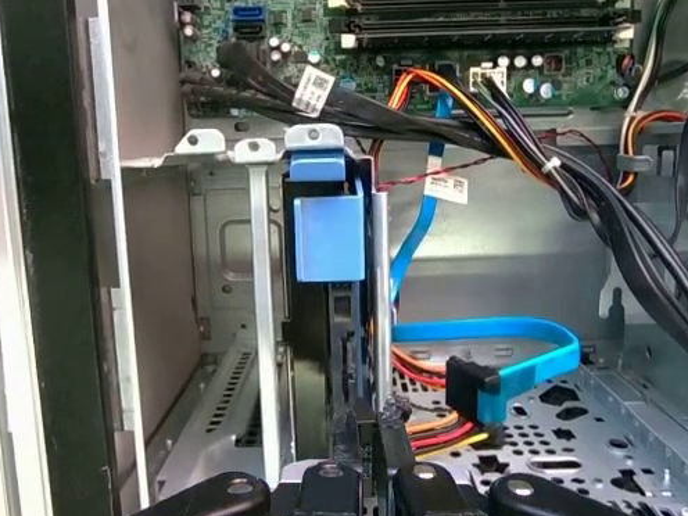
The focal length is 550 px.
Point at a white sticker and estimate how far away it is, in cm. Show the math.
Pixel: (311, 96)
Endpoints: (302, 113), (321, 71)
Apparent size = √((321 - 302)² + (113 - 71)²) = 46 px
True size ≈ 2.0 cm
Depth = focal length × true size / apparent size = 550 × 2.0 / 46 = 23.9 cm
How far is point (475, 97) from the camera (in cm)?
27.0
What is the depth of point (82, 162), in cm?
15.1
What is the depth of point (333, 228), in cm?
16.8
